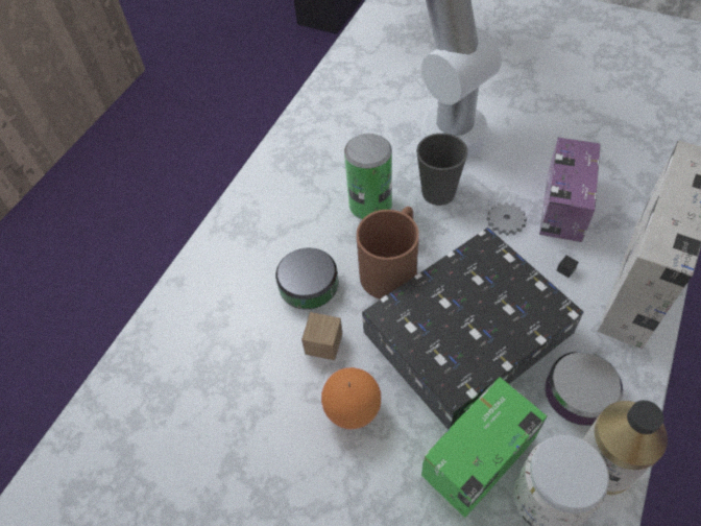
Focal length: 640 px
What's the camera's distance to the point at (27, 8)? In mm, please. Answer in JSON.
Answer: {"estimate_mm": 1813}
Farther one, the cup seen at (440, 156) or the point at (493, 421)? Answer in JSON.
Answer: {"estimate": "cup seen at (440, 156)"}
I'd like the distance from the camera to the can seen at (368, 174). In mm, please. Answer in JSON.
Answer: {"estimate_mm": 870}
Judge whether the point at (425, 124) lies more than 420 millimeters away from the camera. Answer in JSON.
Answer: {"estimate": true}
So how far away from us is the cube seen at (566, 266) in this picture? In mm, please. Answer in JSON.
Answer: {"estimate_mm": 868}
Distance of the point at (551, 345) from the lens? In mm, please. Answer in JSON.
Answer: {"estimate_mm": 799}
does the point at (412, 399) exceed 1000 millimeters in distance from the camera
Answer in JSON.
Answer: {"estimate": false}
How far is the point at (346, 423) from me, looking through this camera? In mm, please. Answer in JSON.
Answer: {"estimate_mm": 736}
